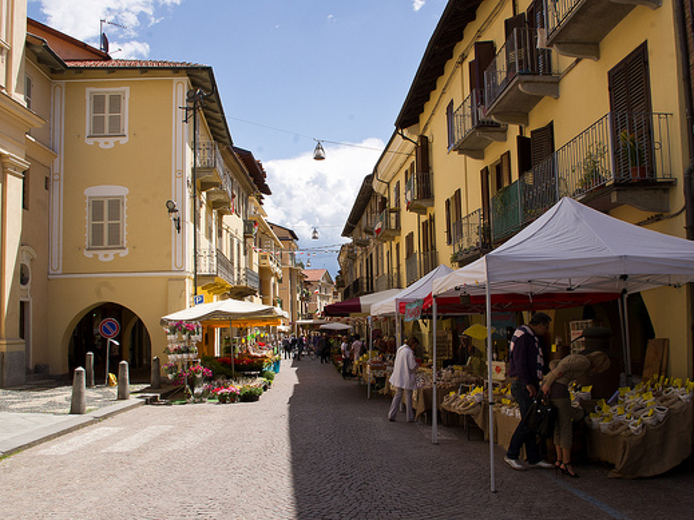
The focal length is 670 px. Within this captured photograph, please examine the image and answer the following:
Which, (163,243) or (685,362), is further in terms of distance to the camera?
(163,243)

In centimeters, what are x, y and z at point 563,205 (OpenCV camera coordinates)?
(278, -70, 854)

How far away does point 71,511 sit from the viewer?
21.2ft

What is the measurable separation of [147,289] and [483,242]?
1252 cm

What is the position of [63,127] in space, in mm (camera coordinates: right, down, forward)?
(-9778, -4572, 23597)

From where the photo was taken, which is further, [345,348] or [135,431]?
[345,348]

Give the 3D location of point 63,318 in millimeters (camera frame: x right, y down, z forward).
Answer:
(-9713, 2018, 23438)

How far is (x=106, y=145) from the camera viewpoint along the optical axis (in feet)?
78.2

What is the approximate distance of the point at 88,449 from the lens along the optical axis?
10.1 metres

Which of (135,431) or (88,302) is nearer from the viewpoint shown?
(135,431)

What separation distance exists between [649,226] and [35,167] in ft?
64.2

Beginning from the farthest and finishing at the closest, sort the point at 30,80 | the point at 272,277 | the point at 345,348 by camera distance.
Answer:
the point at 272,277 → the point at 345,348 → the point at 30,80

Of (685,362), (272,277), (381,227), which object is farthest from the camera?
(272,277)

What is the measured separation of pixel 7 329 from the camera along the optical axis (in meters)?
18.5

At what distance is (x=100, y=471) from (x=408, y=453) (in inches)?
154

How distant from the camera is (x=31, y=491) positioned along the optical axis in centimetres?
742

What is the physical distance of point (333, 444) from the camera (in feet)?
32.8

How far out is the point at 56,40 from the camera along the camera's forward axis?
27402 millimetres

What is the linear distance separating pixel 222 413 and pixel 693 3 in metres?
11.6

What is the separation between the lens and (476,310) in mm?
14360

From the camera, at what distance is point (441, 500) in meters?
6.49

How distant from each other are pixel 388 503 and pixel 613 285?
526 centimetres

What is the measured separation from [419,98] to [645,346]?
15.2 meters
